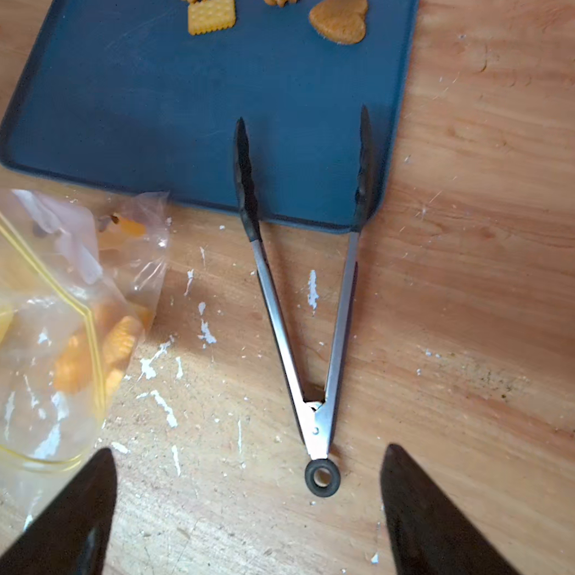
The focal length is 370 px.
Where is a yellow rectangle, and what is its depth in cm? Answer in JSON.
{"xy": [212, 14], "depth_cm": 36.4}
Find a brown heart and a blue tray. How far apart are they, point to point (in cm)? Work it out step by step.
Brown heart: at (340, 18), depth ≈ 32.9 cm
Blue tray: at (162, 106), depth ≈ 35.9 cm
Difference across the image ≈ 17.7 cm
Depth difference = 35.9 − 32.9 = 3.0 cm
Total distance = √(difference across the image² + depth difference²) = √(17.7² + 3.0²) = 18.0 cm
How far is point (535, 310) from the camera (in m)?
0.258
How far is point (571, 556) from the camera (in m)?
0.221
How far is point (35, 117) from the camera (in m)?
0.387
